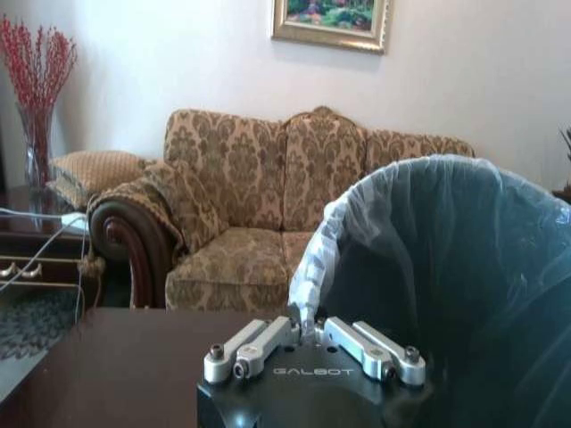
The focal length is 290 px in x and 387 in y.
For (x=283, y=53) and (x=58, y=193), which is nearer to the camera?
(x=58, y=193)

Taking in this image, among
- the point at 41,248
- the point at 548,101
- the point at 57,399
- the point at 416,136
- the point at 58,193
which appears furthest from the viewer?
the point at 548,101

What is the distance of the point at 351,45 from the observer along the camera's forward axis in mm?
2090

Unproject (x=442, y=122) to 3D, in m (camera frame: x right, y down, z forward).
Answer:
(1.178, -0.546, 2.252)

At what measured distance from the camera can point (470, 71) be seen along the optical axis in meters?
2.216

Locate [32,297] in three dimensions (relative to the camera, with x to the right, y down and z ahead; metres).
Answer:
(-1.539, 0.363, 1.706)

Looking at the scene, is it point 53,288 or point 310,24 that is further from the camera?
point 310,24

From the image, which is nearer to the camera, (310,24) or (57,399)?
(57,399)

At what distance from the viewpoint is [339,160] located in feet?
6.239

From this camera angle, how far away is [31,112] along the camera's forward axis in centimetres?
177.5

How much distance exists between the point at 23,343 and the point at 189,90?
56.35 inches

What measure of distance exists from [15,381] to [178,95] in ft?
4.814

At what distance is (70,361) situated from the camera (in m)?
0.655

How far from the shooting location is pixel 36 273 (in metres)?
1.314

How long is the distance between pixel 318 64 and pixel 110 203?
1.528 m

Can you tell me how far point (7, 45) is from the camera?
66.70 inches

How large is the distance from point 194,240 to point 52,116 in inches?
52.12

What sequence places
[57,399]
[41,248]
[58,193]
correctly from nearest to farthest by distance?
[57,399]
[41,248]
[58,193]

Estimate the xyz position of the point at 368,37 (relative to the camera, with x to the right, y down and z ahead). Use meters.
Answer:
(0.563, -0.971, 2.104)

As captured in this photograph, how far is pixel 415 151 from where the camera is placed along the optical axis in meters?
1.946

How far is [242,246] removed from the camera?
148.9 centimetres

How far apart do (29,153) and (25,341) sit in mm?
895

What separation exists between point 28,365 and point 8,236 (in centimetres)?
44.7
